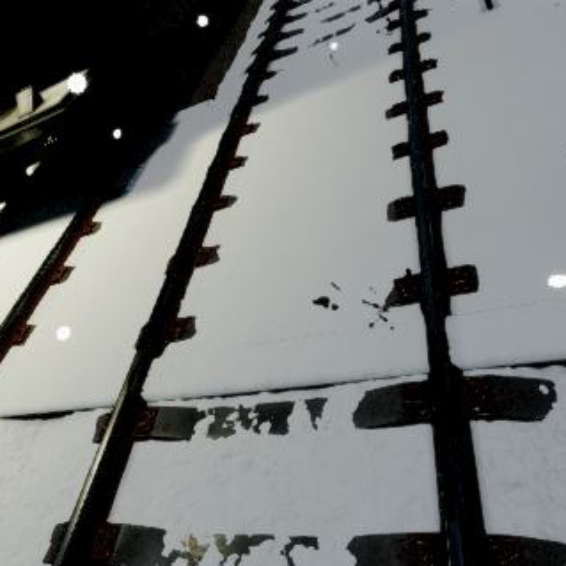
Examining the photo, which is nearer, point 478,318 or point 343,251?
point 478,318

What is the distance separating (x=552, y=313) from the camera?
3.34 m

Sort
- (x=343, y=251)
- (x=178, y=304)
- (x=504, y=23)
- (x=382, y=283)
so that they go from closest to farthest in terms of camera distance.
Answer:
(x=382, y=283)
(x=343, y=251)
(x=178, y=304)
(x=504, y=23)

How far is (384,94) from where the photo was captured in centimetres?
596

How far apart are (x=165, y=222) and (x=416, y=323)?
10.4 feet

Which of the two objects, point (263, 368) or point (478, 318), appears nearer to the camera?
point (478, 318)

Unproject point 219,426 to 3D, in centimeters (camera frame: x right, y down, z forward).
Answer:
(-43, 90, 379)

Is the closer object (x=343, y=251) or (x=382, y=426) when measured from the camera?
(x=382, y=426)

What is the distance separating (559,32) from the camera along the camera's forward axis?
541 cm

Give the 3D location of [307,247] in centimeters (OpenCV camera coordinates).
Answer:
(18, -30, 463)

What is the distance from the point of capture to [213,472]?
3564 millimetres

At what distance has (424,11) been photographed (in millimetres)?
6992

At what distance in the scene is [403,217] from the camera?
14.5 ft

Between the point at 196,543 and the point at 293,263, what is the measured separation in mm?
2081

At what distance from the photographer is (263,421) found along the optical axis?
3.69m

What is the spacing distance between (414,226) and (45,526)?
3226mm

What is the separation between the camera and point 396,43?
6.67m

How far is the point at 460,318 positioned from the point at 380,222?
118cm

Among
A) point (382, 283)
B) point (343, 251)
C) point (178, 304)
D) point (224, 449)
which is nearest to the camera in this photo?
point (224, 449)

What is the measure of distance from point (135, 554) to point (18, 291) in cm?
390

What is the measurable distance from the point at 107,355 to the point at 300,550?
91.9 inches

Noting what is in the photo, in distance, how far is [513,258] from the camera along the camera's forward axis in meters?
3.75

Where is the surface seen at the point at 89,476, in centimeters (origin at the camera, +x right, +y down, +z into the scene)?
(-122, 120, 360)
